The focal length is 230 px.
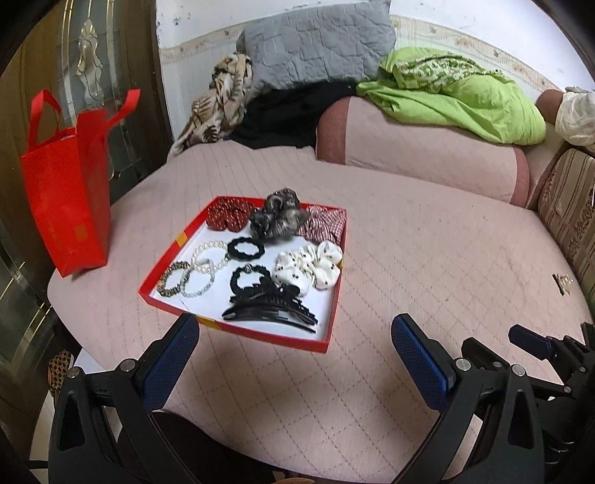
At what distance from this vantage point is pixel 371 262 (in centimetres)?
34.8

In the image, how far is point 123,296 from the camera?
289 mm

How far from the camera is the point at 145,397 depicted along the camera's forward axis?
52mm

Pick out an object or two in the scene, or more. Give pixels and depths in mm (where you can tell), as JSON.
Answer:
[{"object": "pink bolster", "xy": [420, 149], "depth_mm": 569}, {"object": "red tray", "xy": [331, 298]}, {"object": "grey pillow", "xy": [316, 41]}, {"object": "white dotted scrunchie", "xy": [309, 266], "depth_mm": 295}, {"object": "red gift bag", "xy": [67, 194]}, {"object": "green blanket", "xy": [465, 97], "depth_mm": 446}]

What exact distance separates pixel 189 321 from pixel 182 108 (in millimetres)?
1356

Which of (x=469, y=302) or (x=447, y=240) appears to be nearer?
(x=469, y=302)

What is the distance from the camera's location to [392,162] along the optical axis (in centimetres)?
62.1

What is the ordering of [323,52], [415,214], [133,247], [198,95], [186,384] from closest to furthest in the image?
[186,384]
[133,247]
[415,214]
[323,52]
[198,95]

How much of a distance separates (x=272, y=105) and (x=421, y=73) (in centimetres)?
52.4

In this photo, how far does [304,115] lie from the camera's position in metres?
0.670

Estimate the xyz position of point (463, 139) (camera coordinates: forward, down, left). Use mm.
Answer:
(512, -344, -526)

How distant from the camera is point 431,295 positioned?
293mm

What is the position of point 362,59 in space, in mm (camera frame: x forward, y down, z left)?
(562, -649, -229)

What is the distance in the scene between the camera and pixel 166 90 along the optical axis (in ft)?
2.795

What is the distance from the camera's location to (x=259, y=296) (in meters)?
0.254

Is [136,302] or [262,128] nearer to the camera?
[136,302]

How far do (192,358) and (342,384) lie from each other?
174mm

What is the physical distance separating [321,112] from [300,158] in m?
0.180
